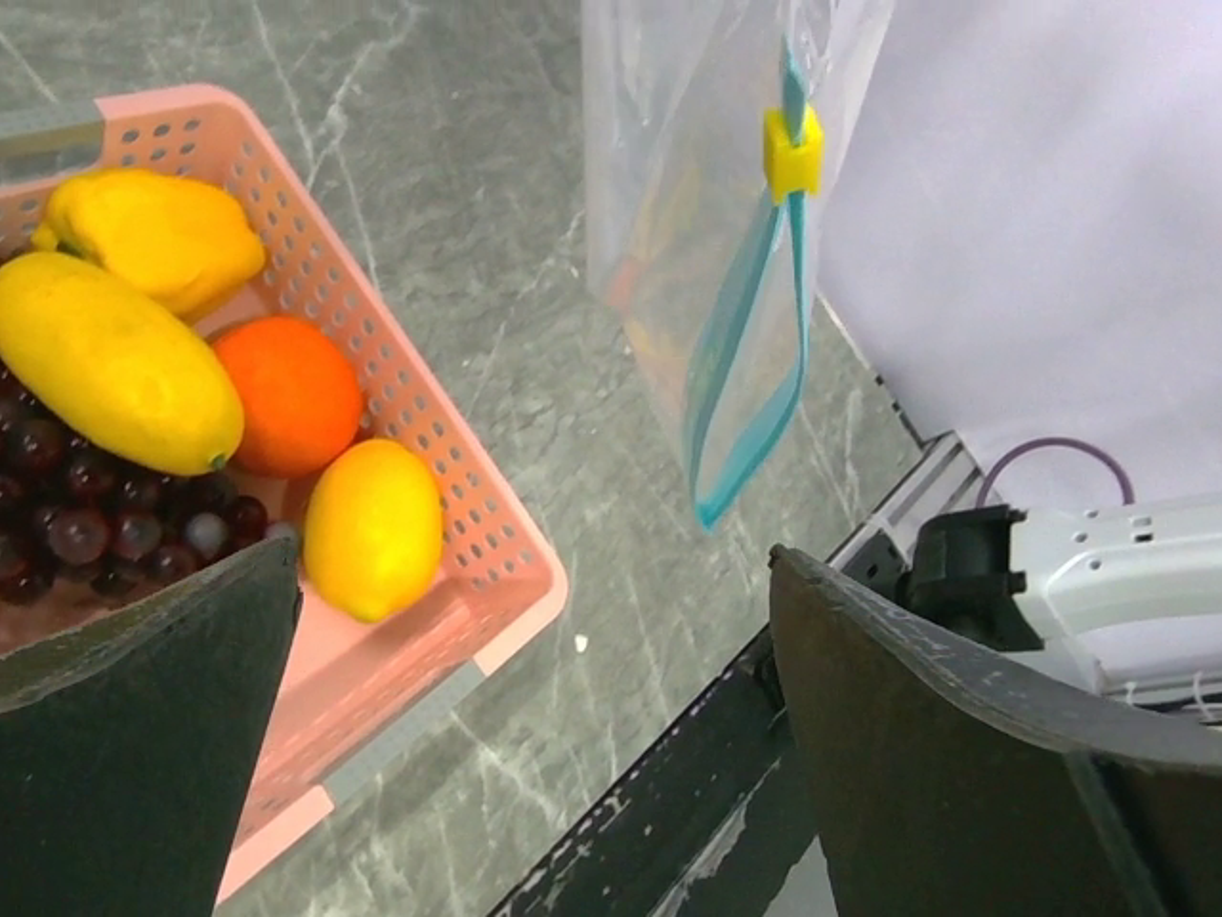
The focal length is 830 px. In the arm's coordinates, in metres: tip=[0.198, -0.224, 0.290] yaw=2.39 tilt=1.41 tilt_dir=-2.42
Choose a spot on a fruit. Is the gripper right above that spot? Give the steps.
Fruit: at (293, 373)
Where the gripper would land: (205, 756)
Gap right in the image ≈ -0.009 m (measured parallel to the ground, though from here the point appears right of the landing spot)
Gap up in the image ≈ 0.153 m
Image right, in the arm's axes = (cos(yaw), sin(yaw)) = (cos(2.39), sin(2.39)) = (-0.731, 0.683)
Image up, in the arm's axes = (-sin(yaw), cos(yaw)) = (-0.683, -0.731)
Move = gap right × image right + gap up × image up = -0.009 × (-0.731, 0.683) + 0.153 × (-0.683, -0.731) = (-0.098, -0.118) m
New position = tip + move = (0.198, -0.224) + (-0.098, -0.118) = (0.100, -0.342) m
Distance to move = √((-0.098)² + (-0.118)²) = 0.153 m
Lined up (within 0.02 m)? 0.153 ≥ 0.02, so no
